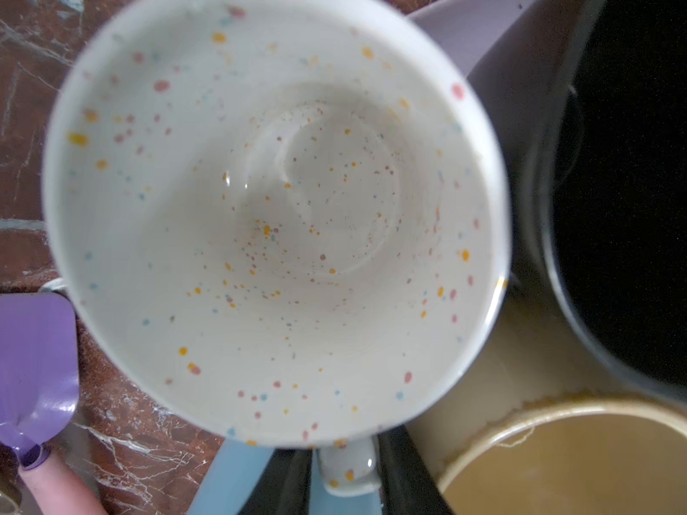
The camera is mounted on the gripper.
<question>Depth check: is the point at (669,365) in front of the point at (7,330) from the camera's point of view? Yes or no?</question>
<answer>Yes.</answer>
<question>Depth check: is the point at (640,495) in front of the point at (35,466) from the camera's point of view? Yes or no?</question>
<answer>Yes.</answer>
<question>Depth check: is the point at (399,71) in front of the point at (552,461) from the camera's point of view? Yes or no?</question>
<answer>Yes.</answer>
